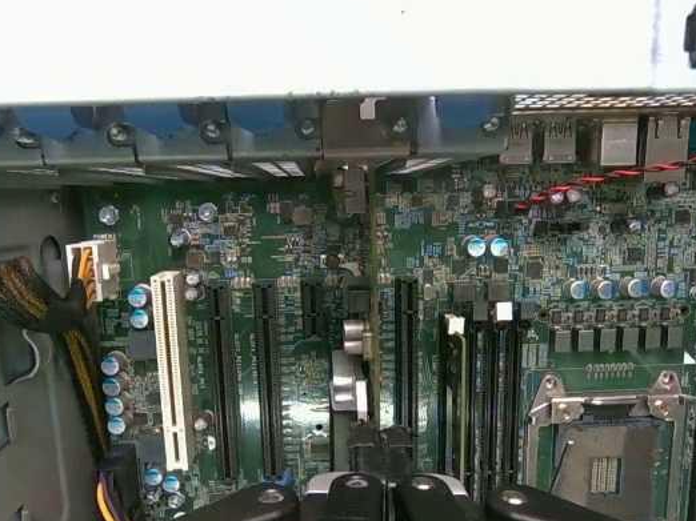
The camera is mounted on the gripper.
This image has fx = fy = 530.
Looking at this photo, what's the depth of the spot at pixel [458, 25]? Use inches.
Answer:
Looks like 3.0 in.
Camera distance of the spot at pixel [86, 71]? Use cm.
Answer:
Maybe 7.4 cm.
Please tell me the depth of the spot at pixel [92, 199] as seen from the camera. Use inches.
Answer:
Looks like 8.8 in.
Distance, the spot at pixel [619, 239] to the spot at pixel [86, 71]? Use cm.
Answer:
I get 22.6 cm.
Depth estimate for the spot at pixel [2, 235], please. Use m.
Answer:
Maybe 0.178 m.
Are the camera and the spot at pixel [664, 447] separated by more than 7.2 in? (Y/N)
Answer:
Y
